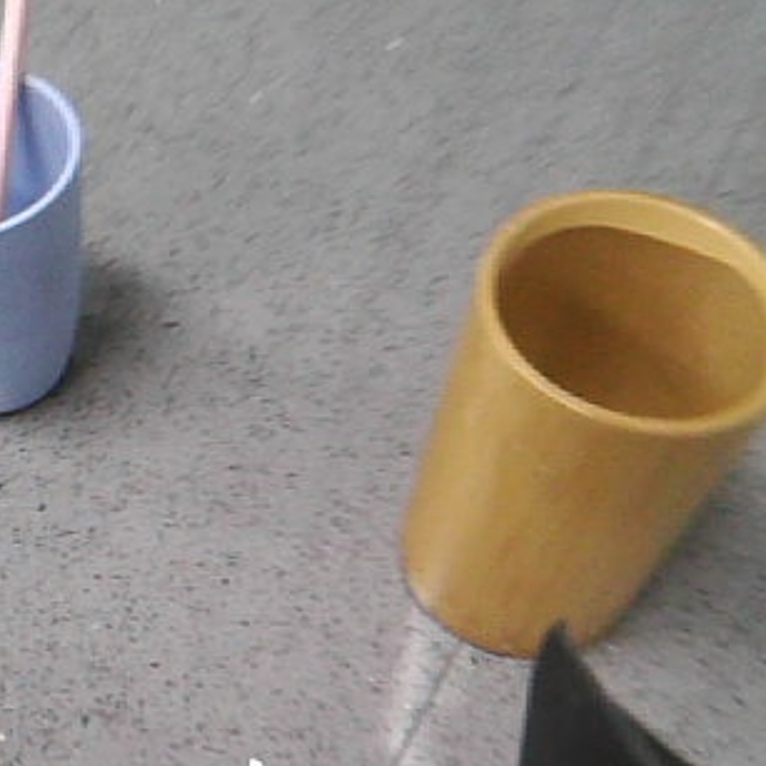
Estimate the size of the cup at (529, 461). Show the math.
Physical span ≈ 14.8 cm
Opposite edges: (422, 605), (713, 218)
Span in the image = √((713 - 422)² + (605 - 218)²) = 484 px
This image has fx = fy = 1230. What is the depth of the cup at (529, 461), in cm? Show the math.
Distance from the camera = focal length × physical span / span in the image = 1230 × 14.8 / 484 = 37.6 cm
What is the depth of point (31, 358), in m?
0.42
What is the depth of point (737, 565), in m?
0.42
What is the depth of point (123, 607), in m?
0.41
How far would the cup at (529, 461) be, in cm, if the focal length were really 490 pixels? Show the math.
Distance from the camera = focal length × physical span / span in the image = 490 × 14.8 / 484 = 15.0 cm
